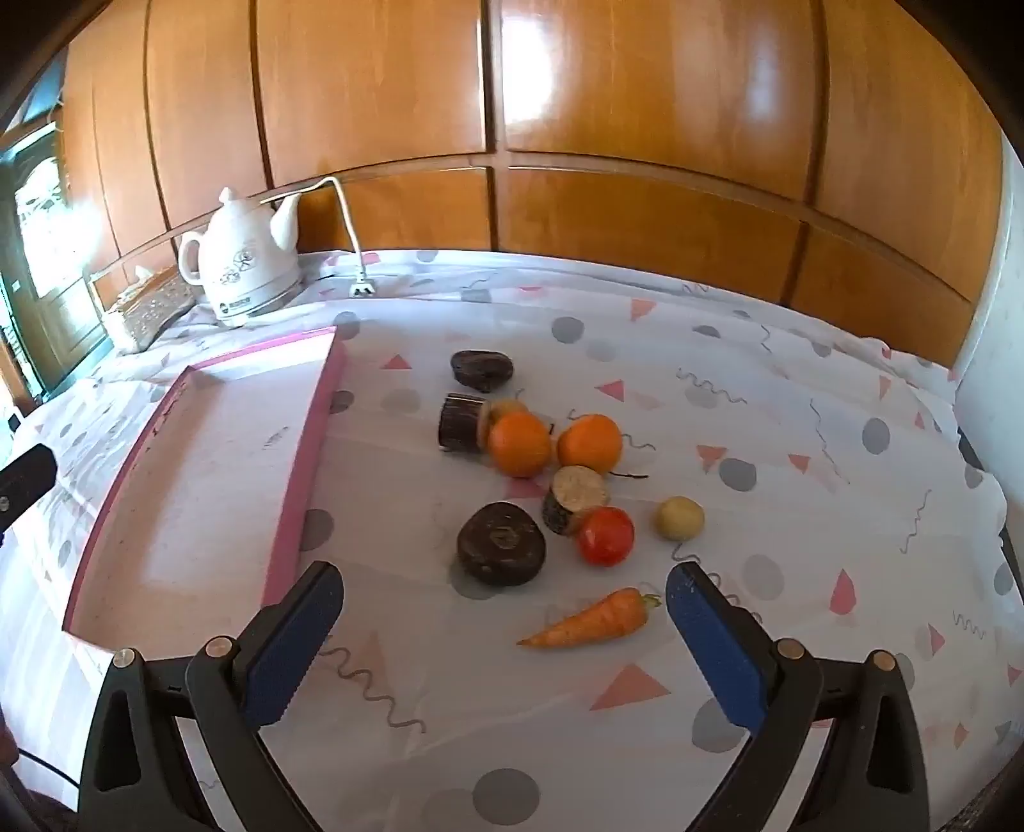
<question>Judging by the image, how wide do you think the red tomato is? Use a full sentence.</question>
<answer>To fit around the red tomato, the fingers should spread 3.0 centimetres.</answer>
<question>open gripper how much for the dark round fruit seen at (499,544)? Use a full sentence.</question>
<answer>In reality, the dark round fruit seen at (499,544) is 4.3 centimetres wide.</answer>
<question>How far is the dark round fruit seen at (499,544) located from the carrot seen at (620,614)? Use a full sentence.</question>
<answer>The segment joining the dark round fruit seen at (499,544) and the carrot seen at (620,614) has a length of 6.7 centimetres.</answer>
